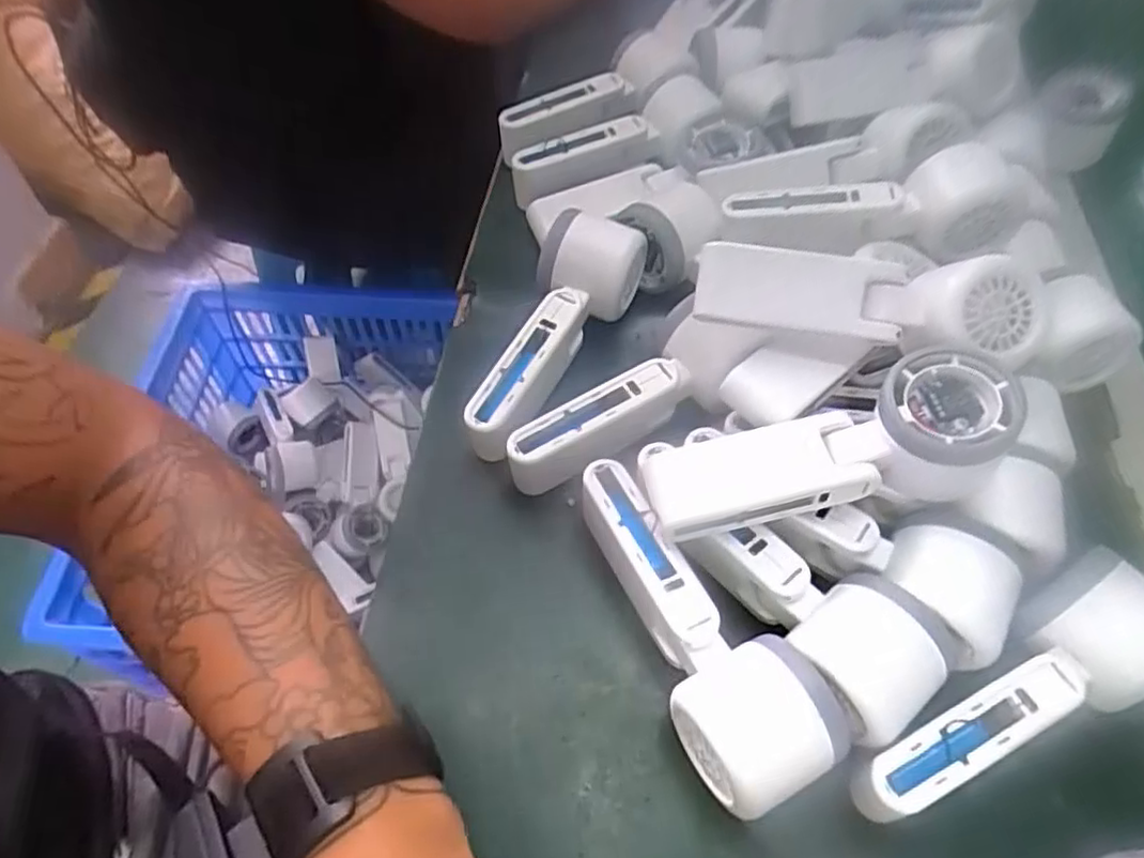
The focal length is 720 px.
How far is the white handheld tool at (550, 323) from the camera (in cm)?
41.6
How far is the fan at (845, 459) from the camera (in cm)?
33.1
